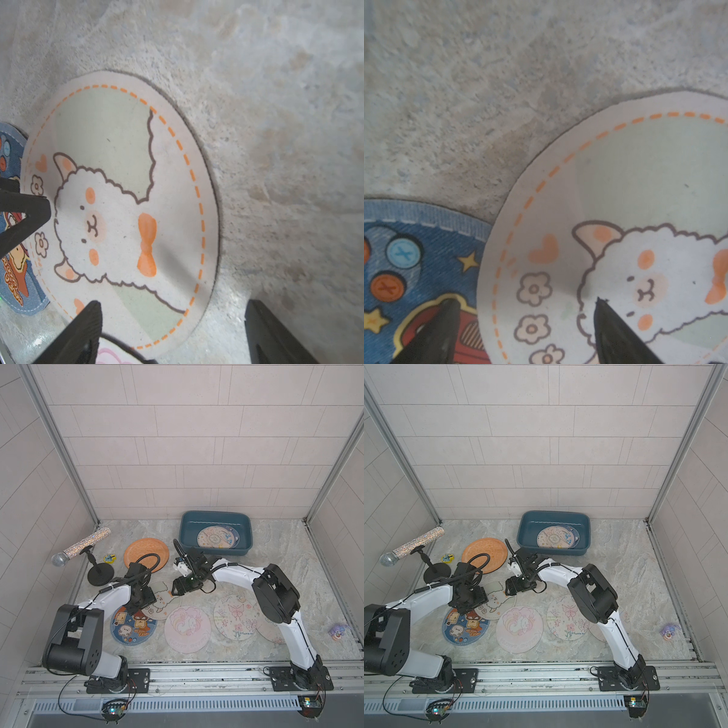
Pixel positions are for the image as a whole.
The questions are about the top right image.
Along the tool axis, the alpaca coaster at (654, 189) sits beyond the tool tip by 2.0 cm.
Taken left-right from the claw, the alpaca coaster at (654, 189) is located 5.7 cm to the right.
